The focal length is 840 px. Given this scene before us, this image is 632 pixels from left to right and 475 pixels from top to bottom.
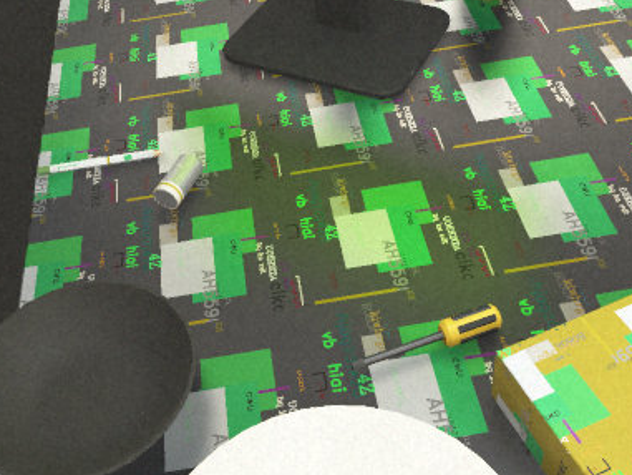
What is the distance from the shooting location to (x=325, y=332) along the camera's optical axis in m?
0.671

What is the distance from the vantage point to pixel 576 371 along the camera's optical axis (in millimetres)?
569

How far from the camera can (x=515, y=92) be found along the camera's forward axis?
0.853 m

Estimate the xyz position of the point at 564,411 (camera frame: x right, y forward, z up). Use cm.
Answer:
(15.7, 55.0, -11.0)

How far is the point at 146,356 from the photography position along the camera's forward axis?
661 mm

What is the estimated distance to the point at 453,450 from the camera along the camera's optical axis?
1.896 feet

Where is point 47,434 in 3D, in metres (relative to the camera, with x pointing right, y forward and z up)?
(-0.198, 0.624, -0.145)

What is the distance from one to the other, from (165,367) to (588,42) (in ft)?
1.858

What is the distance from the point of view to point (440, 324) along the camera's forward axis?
647mm

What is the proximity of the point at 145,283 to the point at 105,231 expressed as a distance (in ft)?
0.258

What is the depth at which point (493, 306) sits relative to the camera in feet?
2.137

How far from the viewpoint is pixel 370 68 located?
0.882 meters

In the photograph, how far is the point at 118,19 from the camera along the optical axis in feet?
3.313

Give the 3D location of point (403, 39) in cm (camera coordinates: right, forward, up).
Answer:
(9.6, 91.4, 21.6)
